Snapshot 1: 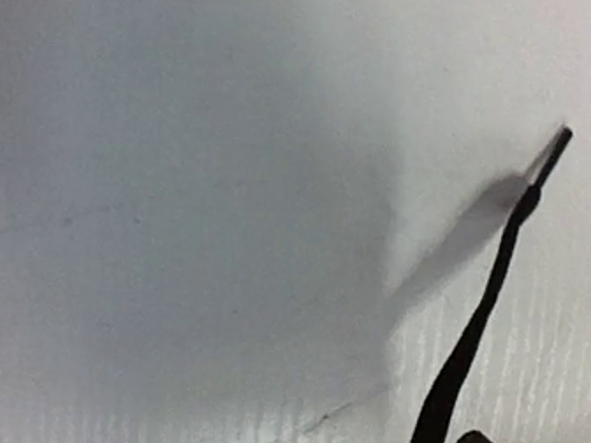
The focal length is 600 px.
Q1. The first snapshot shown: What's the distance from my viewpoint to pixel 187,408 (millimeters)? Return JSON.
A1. {"estimate_mm": 131}

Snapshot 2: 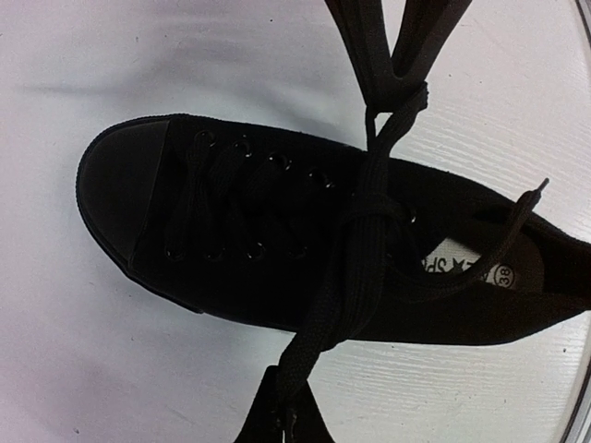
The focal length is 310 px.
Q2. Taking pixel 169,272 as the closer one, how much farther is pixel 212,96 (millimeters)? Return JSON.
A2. {"estimate_mm": 50}

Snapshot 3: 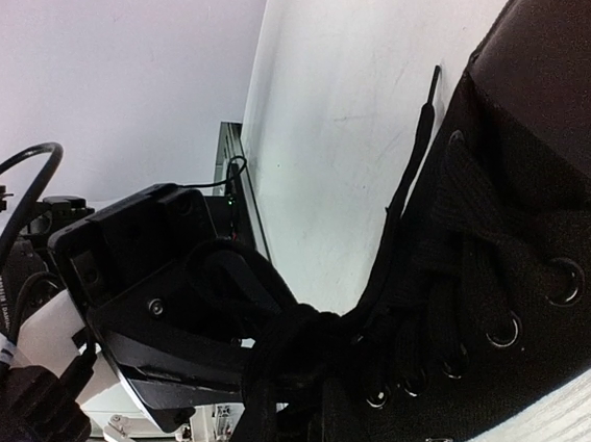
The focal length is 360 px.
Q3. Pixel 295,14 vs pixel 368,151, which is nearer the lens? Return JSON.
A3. {"estimate": "pixel 368,151"}

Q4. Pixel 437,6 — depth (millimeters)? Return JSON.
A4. {"estimate_mm": 139}

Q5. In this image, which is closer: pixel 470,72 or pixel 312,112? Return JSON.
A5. {"estimate": "pixel 470,72"}

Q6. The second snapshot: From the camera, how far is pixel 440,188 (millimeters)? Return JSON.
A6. {"estimate_mm": 101}

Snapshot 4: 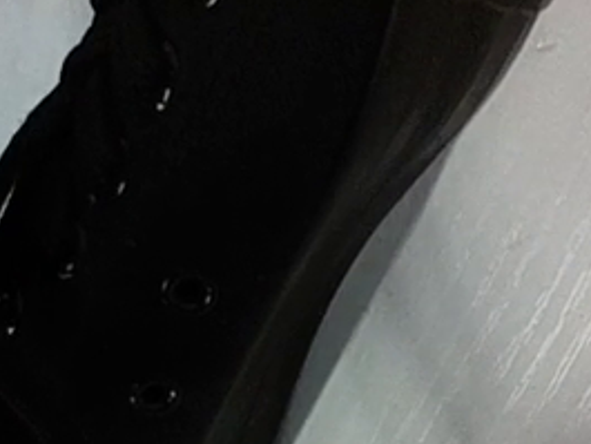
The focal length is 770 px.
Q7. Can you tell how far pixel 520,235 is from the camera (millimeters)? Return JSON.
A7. {"estimate_mm": 115}

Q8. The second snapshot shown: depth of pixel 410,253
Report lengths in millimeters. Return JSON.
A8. {"estimate_mm": 99}

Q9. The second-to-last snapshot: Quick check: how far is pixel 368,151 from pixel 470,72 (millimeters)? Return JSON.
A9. {"estimate_mm": 125}

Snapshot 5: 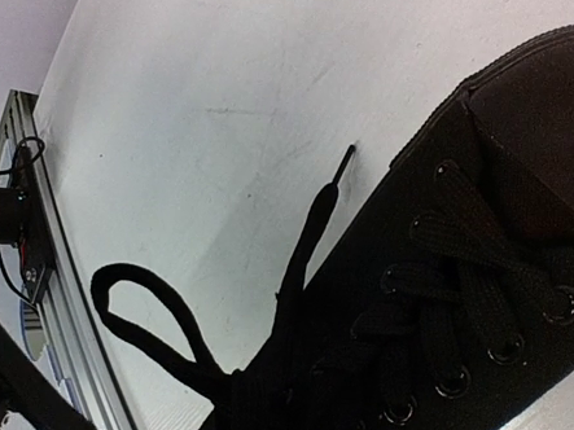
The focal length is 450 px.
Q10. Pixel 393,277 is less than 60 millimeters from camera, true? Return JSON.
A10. {"estimate": false}

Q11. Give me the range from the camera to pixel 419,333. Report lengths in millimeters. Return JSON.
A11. {"estimate_mm": 111}

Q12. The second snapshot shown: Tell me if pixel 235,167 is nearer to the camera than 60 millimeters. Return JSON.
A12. {"estimate": false}

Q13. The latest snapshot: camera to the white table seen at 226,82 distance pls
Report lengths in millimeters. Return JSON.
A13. {"estimate_mm": 247}

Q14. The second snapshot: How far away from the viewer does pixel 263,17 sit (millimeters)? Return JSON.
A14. {"estimate_mm": 182}

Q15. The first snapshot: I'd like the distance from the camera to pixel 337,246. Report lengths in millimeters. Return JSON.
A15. {"estimate_mm": 132}

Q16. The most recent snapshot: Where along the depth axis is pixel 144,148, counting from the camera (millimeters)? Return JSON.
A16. {"estimate_mm": 302}

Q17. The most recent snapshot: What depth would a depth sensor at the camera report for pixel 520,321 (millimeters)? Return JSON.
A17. {"estimate_mm": 96}

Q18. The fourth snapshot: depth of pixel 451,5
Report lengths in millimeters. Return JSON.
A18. {"estimate_mm": 99}

